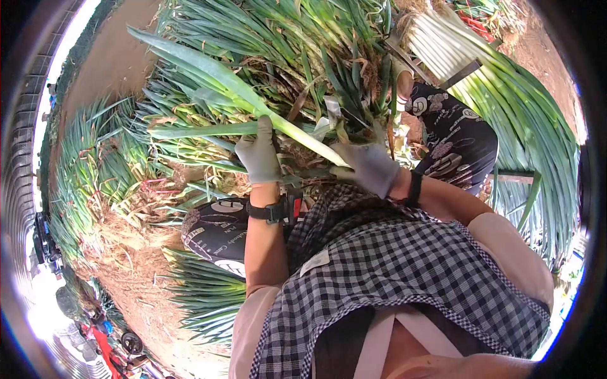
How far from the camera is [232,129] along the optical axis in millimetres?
322

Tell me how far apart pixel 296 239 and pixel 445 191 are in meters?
0.324

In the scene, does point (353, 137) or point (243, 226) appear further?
point (353, 137)

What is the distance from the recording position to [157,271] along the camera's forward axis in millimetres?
1012

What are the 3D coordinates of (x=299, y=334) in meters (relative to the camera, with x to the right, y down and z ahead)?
(0.001, 0.152, 0.160)

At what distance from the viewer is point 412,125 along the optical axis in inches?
26.86

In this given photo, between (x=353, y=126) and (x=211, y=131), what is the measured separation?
446 mm

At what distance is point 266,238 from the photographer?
34.1cm

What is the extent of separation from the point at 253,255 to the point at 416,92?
65.6 centimetres

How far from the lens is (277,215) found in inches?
13.68

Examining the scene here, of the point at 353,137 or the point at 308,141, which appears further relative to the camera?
the point at 353,137

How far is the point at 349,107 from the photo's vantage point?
572 millimetres

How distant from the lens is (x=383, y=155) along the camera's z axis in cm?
29.8

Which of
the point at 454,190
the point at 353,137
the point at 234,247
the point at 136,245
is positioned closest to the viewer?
the point at 454,190

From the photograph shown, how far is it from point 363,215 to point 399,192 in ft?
0.318

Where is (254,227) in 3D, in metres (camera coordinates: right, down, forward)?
(-0.079, 0.069, 0.344)

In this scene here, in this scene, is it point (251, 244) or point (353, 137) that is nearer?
point (251, 244)

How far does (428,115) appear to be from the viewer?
1.478 ft

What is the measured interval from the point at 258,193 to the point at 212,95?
23.8cm

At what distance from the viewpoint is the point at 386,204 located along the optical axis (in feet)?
1.216

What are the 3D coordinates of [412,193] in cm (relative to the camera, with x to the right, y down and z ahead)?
(24.8, 0.9, 36.6)

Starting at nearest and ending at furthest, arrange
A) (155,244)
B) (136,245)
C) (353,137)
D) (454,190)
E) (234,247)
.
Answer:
1. (454,190)
2. (234,247)
3. (353,137)
4. (155,244)
5. (136,245)

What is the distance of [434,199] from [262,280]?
353 mm
